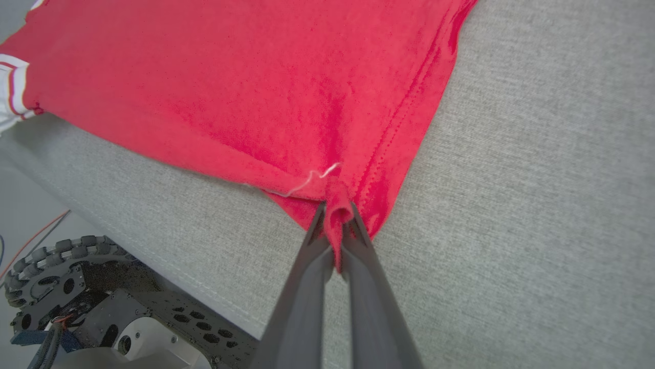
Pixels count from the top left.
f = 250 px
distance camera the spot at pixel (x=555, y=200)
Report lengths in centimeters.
roughly 11.0 centimeters
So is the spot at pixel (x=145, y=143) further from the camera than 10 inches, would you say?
no
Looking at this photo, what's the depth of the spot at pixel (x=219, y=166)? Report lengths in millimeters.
roughly 145 millimeters
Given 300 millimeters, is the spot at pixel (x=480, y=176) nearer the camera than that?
yes
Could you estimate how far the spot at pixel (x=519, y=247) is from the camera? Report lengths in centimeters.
roughly 11.1 centimeters
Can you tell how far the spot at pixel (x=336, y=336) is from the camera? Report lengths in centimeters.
roughly 12.5 centimeters
